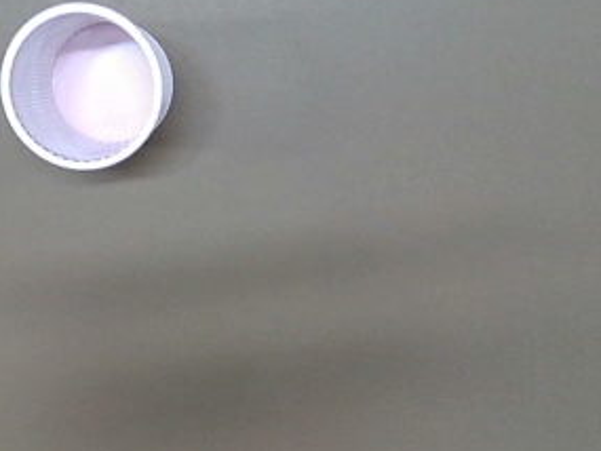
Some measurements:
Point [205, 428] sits 584 millimetres from the camera.
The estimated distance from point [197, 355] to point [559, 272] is 256 millimetres.
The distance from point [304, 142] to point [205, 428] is 217 millimetres.
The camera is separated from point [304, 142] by 553 millimetres.
